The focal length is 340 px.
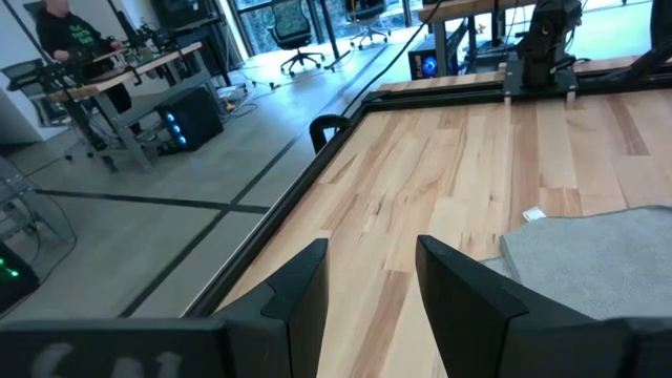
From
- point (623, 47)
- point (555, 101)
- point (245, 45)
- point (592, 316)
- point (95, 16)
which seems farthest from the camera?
point (245, 45)

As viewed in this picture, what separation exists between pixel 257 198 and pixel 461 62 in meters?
1.885

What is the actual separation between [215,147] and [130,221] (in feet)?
3.515

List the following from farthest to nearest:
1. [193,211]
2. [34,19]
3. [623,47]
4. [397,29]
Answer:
1. [397,29]
2. [34,19]
3. [623,47]
4. [193,211]

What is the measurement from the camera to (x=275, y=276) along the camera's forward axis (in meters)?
0.076

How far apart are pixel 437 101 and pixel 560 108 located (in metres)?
0.238

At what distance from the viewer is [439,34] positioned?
185.3 centimetres

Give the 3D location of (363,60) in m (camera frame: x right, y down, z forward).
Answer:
(0.326, -1.774, 4.560)

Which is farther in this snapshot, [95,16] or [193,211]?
[95,16]

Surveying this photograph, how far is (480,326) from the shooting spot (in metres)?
0.067

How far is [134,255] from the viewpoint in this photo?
211.9 centimetres

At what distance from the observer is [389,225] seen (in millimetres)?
479

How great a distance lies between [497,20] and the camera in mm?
2781

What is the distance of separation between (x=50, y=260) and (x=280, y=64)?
385.6 cm

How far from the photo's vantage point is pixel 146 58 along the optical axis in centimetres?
322.1

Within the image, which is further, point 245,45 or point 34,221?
point 245,45

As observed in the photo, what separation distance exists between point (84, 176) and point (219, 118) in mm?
1535

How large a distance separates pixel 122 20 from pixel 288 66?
7.254 ft

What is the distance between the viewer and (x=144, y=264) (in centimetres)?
202.0

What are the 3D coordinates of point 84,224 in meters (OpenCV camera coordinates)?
(-2.020, 0.251, 2.667)

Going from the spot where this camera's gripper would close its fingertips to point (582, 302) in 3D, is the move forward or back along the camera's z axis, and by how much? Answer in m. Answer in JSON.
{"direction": "forward", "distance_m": 0.193}

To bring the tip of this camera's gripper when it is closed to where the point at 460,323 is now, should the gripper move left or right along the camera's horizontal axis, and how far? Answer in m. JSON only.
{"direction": "right", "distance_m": 0.017}

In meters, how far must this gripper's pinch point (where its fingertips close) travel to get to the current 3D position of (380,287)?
0.301

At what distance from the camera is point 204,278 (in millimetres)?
1780

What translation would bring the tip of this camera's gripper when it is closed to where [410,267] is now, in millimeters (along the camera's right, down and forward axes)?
(74, 70, 297)

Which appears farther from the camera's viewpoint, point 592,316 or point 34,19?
point 34,19

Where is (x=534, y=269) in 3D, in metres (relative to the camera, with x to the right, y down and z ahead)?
(0.199, 0.078, 0.344)
